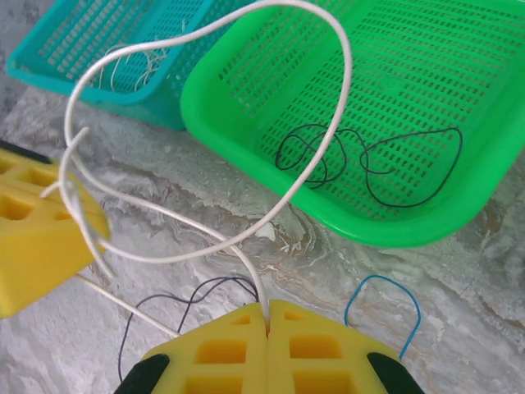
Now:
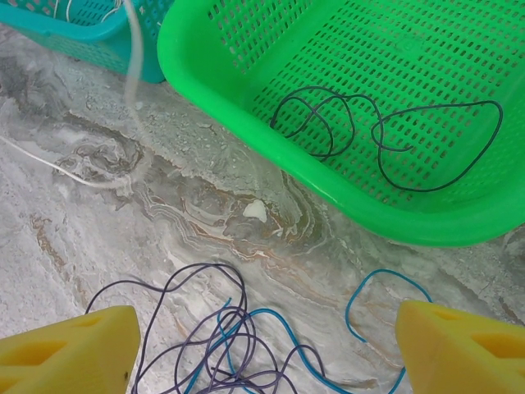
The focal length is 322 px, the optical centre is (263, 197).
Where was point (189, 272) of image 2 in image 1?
[211, 285]
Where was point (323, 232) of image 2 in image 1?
[323, 247]
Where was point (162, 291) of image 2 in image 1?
[188, 303]
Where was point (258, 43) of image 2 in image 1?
[263, 92]
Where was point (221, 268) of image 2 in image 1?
[238, 280]
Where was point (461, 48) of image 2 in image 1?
[435, 82]
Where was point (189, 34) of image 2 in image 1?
[204, 93]
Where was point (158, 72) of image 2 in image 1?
[181, 123]
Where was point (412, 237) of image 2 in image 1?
[376, 241]
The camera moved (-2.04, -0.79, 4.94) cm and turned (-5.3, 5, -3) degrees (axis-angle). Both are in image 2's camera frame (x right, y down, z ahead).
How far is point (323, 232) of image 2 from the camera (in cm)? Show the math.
Same point in image 1: (323, 247)
Lens distortion: small
Without the rotation = (323, 247) rotated by (5.3, -5, 3) degrees = (292, 219)
Parallax in x = 292 - 323 = -31 px
Pixels from centre = 292 - 263 = 29 px
Depth = (focal length × move right - pixels from centre × move ahead) / parallax = (322 × (-2.04) - 29 × 4.94) / (-31) = (-656.88 - 143.26) / (-31) = -800.14 / (-31) = 25.8 cm
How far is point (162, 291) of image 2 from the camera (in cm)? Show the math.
Same point in image 1: (188, 303)
Lens distortion: small
Without the rotation = (188, 303) rotated by (5.3, -5, 3) degrees = (155, 268)
Parallax in y = 268 - 291 = -23 px
Pixels from centre = 268 - 197 = 71 px
Depth = (focal length × move down - pixels from centre × move ahead) / parallax = (322 × (-0.79) - 71 × 4.94) / (-23) = (-254.38 - 350.74) / (-23) = -605.12 / (-23) = 26.3 cm
